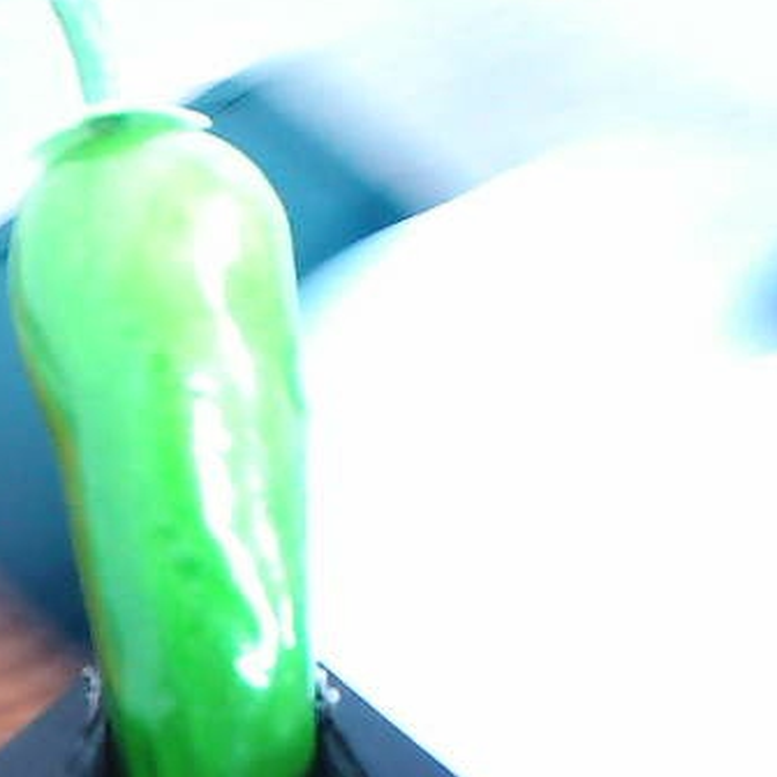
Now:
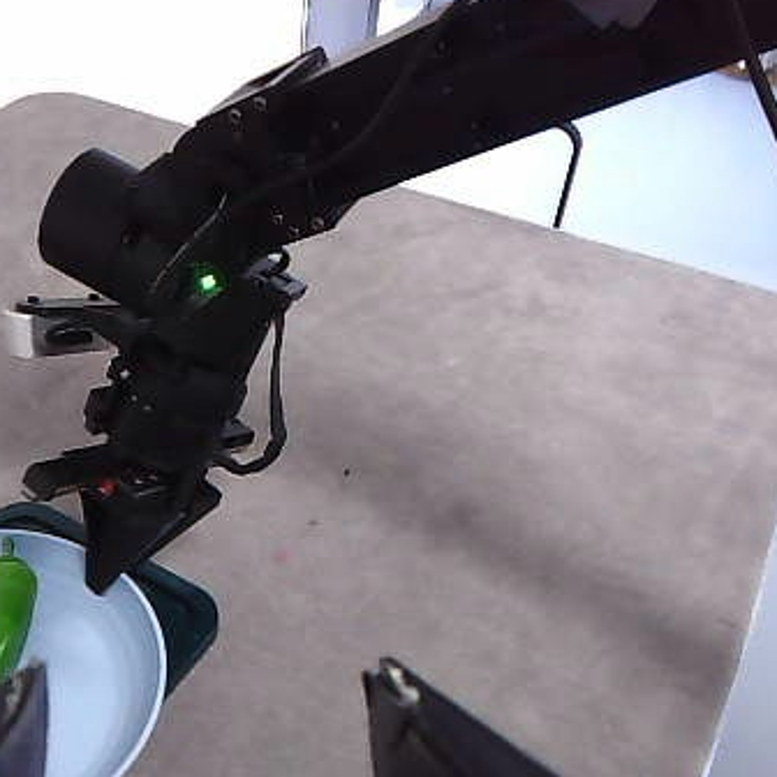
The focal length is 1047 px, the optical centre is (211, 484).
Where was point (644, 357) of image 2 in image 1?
out of view
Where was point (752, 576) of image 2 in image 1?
out of view
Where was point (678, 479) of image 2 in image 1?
out of view
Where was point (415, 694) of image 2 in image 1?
on the gripper
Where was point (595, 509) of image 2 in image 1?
out of view
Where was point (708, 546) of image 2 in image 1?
out of view
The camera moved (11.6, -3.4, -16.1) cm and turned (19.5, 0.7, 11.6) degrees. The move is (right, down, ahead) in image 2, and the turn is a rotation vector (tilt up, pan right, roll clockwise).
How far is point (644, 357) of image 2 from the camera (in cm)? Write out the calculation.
In image 1: out of view, so can't triangulate
Depth by eye ≈ 78.5 cm
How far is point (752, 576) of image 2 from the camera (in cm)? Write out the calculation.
In image 1: out of view, so can't triangulate
Depth by eye ≈ 62.8 cm
